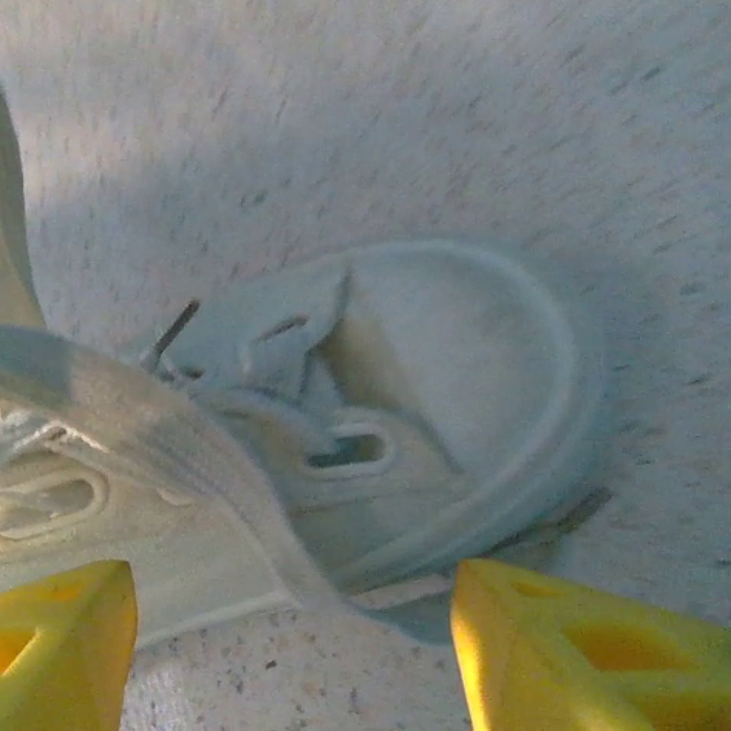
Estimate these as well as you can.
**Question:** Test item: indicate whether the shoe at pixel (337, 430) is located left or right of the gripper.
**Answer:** right

